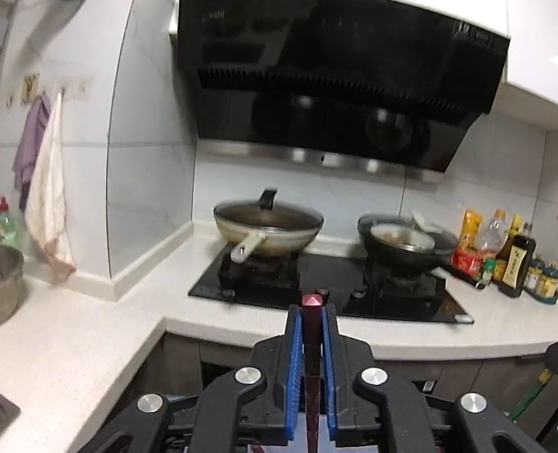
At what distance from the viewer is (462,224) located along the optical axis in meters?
1.14

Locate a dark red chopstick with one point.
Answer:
(312,413)

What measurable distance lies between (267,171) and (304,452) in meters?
0.95

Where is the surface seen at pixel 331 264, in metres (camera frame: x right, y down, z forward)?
(0.178, 0.130, 1.084)

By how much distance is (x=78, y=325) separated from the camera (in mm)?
562

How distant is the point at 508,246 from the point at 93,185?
1.30 meters

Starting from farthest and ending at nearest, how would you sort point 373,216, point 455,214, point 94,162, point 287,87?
point 455,214, point 373,216, point 287,87, point 94,162

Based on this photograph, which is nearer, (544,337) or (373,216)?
(544,337)

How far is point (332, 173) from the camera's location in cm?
115.4

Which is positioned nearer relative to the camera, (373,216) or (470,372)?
(470,372)

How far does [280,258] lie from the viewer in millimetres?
962

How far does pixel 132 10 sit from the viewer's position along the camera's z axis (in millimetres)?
531

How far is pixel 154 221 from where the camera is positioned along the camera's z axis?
2.954 feet

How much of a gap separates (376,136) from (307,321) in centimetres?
97.9

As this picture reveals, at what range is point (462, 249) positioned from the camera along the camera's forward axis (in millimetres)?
1063

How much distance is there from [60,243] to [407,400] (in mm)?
778

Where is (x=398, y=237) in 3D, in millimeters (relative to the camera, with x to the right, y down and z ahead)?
(384, 34, 984)

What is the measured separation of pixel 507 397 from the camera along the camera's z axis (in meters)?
0.68
